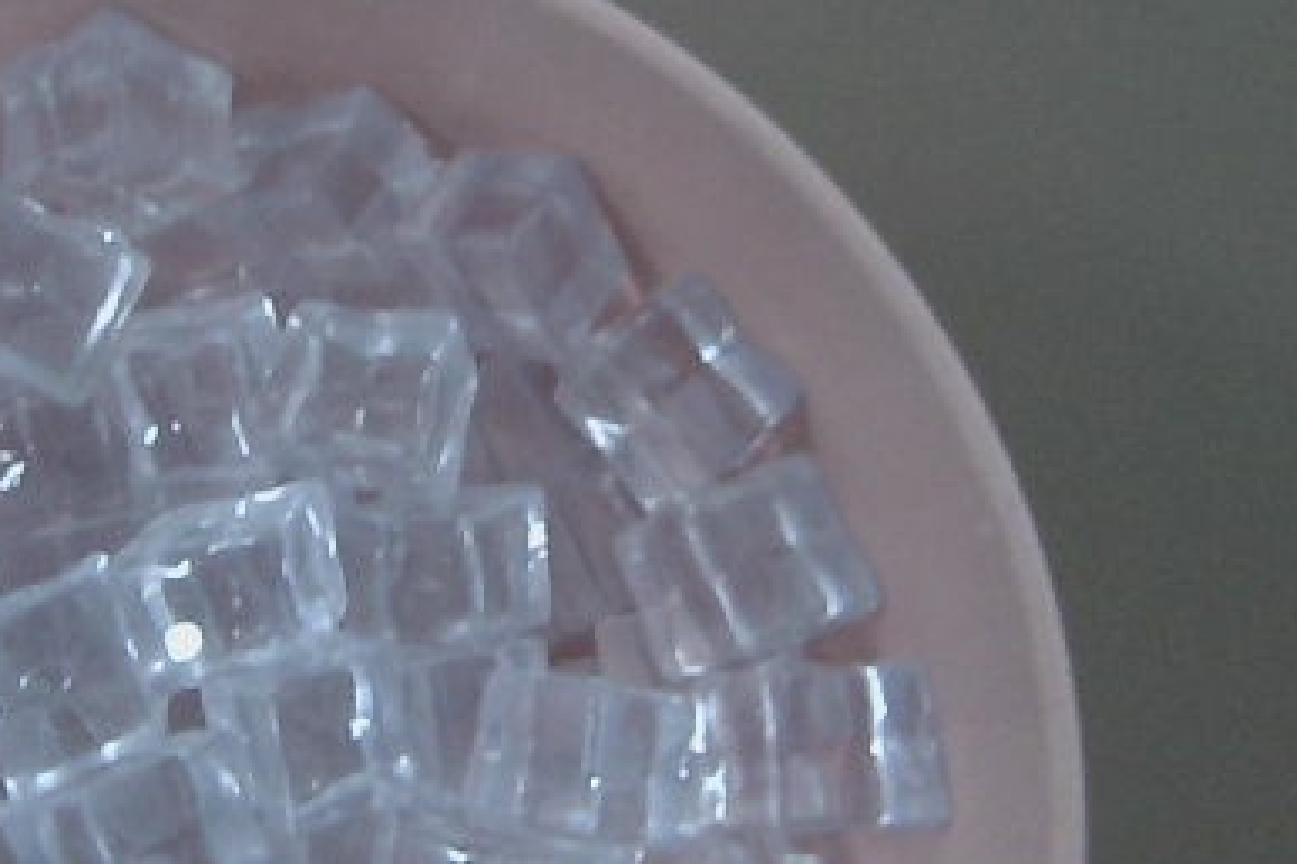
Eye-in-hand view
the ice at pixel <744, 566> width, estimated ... 33 millimetres
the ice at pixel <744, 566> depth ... 231 millimetres
